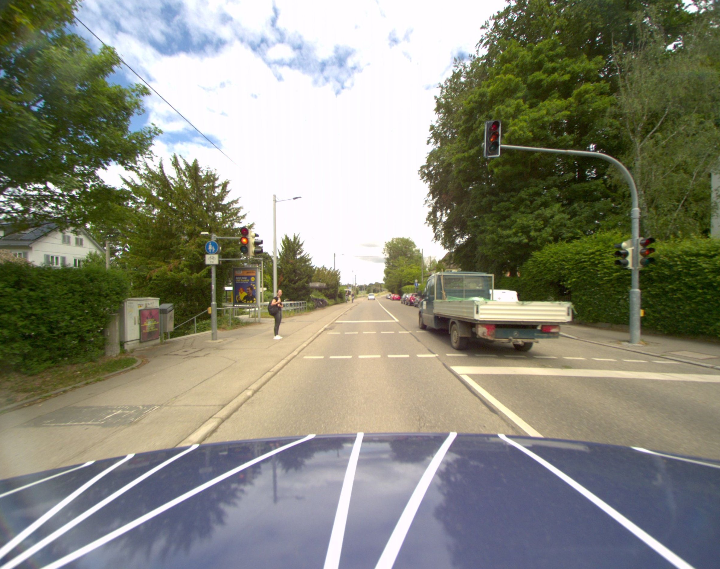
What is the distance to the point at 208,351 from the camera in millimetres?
7917

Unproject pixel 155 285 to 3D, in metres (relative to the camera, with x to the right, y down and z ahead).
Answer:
(-8.24, 0.08, 11.11)

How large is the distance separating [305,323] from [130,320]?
864 centimetres

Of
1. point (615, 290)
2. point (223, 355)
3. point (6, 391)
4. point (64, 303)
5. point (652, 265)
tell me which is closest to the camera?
point (6, 391)

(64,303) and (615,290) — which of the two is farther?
(615,290)

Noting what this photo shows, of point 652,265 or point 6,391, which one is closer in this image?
point 6,391

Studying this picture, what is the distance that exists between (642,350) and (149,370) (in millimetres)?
13047

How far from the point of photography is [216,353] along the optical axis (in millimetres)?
7771

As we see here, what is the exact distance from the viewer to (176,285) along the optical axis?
1139 cm

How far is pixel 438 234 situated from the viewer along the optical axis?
2926cm

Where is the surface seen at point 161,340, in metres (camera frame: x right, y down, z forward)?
(-5.83, 1.66, 8.02)

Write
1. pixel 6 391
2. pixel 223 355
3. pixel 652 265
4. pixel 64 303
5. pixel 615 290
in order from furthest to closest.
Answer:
pixel 615 290 > pixel 652 265 > pixel 223 355 > pixel 64 303 > pixel 6 391

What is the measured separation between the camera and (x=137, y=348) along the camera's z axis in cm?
731

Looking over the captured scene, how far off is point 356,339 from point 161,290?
838 cm

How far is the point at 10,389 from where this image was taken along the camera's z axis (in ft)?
14.8

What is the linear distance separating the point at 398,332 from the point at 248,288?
8.26m

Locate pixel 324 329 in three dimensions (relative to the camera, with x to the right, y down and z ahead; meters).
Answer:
(-1.60, 2.04, 12.29)

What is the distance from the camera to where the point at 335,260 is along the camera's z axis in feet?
169

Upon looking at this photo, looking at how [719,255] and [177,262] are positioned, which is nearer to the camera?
[719,255]

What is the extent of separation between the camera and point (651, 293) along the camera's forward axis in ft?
29.8

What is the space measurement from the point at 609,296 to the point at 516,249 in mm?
5440

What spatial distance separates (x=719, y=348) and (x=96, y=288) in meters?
15.8

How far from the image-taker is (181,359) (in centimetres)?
697
